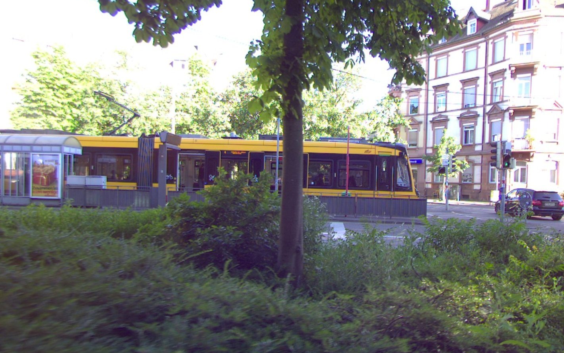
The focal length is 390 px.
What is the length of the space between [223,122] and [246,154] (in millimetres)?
16109

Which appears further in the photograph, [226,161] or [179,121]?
[179,121]

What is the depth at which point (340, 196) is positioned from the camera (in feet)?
52.0

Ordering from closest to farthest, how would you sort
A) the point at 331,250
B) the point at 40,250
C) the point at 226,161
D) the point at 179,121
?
the point at 40,250 < the point at 331,250 < the point at 226,161 < the point at 179,121

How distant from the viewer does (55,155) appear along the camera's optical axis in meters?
17.1

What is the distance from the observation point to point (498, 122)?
3568 cm

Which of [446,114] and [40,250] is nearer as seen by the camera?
[40,250]

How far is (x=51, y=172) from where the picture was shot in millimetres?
17044

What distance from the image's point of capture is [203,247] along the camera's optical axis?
15.3ft

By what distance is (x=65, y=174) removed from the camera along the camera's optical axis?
56.2 ft

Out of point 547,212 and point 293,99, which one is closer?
point 293,99

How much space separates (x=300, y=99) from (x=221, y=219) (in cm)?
191

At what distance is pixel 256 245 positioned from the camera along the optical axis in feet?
16.9

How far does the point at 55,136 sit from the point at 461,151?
3546 cm

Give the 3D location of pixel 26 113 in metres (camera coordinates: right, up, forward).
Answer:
(-23.19, 5.48, 37.17)

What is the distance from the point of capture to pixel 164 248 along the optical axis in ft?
15.6

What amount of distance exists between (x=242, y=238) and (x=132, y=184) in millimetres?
15571

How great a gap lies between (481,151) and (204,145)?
29659mm

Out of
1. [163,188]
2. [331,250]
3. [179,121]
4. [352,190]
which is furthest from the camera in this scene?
[179,121]

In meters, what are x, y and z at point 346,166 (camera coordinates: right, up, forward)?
(2.98, 0.45, 17.94)

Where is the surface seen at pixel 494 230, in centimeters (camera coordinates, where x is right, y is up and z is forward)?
(384, -94, 687)

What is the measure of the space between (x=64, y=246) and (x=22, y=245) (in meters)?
0.52

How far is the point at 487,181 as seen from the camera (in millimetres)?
36446
